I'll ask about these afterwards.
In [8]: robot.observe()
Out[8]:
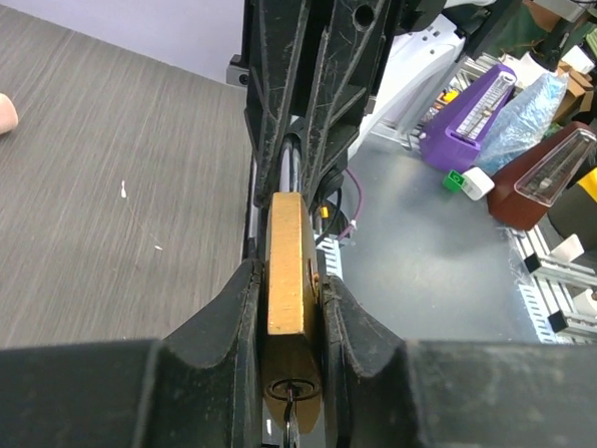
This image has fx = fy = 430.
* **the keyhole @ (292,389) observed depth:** 113 mm
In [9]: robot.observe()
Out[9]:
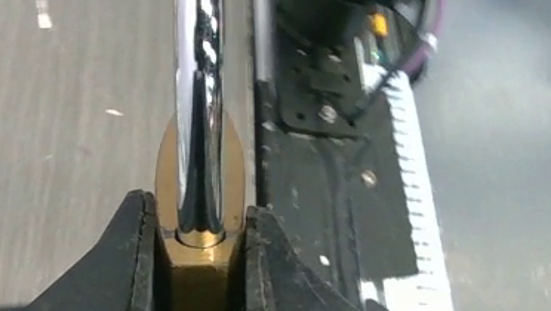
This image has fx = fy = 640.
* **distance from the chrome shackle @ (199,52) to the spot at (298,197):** 347 mm
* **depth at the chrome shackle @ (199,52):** 93 mm
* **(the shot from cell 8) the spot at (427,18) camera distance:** 306 mm
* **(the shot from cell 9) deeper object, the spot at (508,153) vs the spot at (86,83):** the spot at (508,153)
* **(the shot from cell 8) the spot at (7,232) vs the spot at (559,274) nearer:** the spot at (7,232)
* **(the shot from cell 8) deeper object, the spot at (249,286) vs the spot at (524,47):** the spot at (524,47)
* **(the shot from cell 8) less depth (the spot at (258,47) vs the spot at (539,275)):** the spot at (258,47)
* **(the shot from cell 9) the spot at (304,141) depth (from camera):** 460 mm
